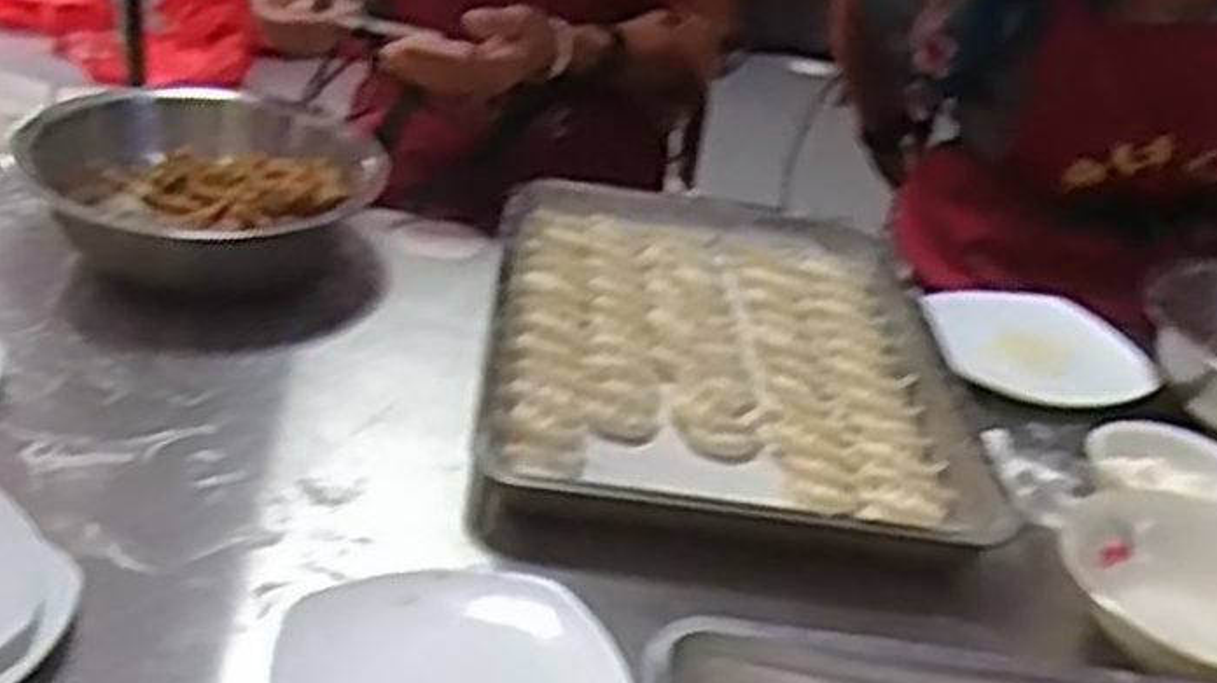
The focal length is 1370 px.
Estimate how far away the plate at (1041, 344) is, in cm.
111.4
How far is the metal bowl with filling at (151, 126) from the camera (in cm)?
113.6
